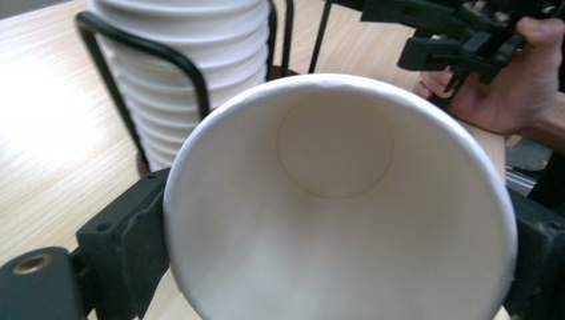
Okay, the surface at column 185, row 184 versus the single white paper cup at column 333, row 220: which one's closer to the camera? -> surface at column 185, row 184
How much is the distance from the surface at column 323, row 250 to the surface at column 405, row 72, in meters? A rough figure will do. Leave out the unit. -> 0.36
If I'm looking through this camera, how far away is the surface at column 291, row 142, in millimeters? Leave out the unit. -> 113
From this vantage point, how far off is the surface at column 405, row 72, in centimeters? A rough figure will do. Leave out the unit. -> 39
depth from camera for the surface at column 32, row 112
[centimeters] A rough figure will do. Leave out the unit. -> 26
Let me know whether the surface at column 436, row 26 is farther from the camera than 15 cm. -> yes
